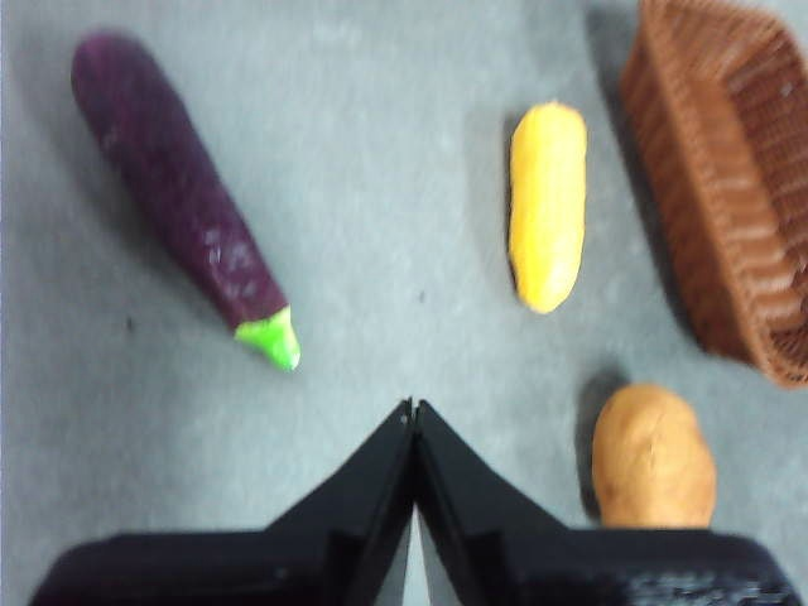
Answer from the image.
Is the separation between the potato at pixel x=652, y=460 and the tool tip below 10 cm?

no

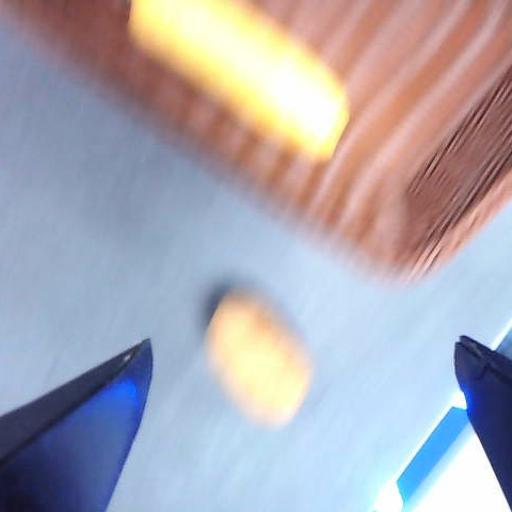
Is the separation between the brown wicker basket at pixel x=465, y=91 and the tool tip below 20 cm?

no

